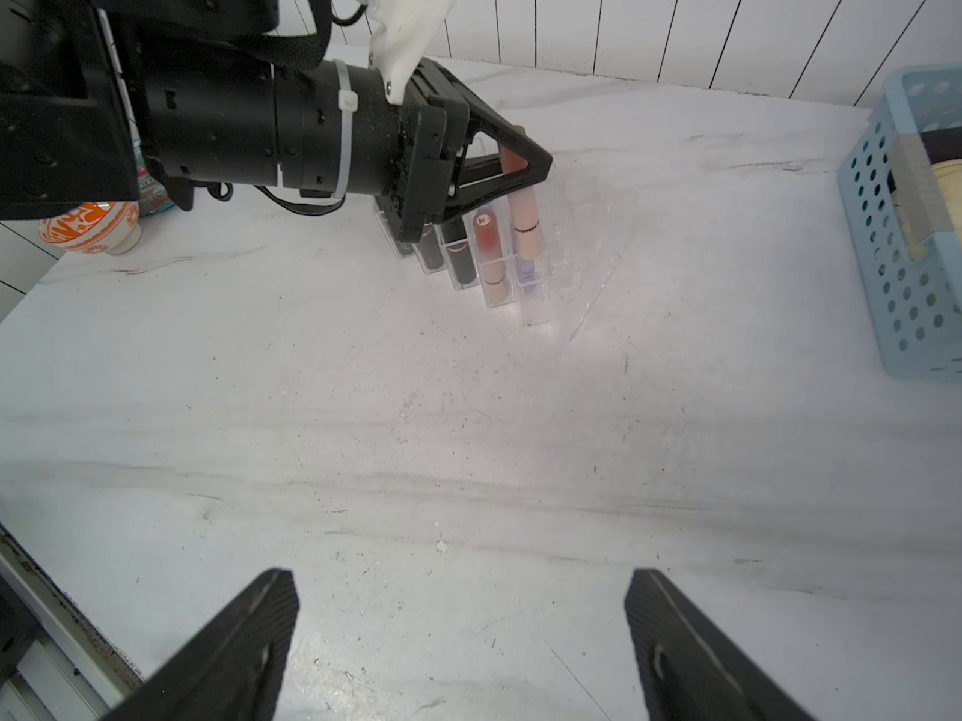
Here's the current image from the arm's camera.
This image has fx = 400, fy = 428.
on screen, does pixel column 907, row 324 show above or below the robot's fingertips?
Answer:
Pixel column 907, row 324 appears above the robot's fingertips in the photo.
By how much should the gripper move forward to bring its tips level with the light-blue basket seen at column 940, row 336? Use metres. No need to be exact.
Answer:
I'd say 0.18 metres.
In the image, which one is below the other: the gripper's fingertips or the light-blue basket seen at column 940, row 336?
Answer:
The gripper's fingertips appear below the light-blue basket seen at column 940, row 336 in the image.
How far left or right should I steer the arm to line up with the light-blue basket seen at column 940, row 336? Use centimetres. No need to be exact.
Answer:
About 31 centimetres right, I think.
